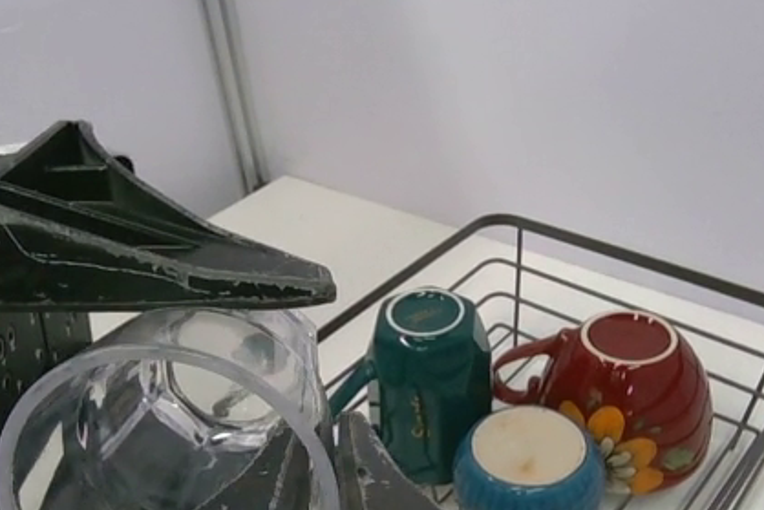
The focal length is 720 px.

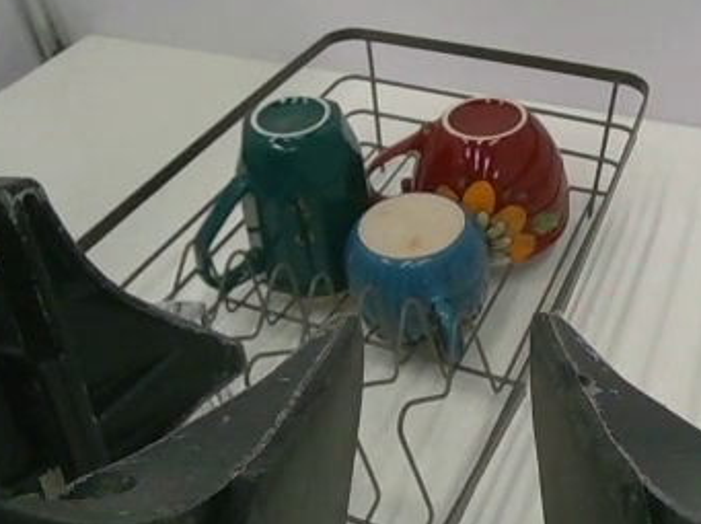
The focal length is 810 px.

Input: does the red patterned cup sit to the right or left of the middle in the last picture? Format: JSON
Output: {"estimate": "right"}
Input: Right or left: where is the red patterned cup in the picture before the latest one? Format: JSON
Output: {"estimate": "right"}
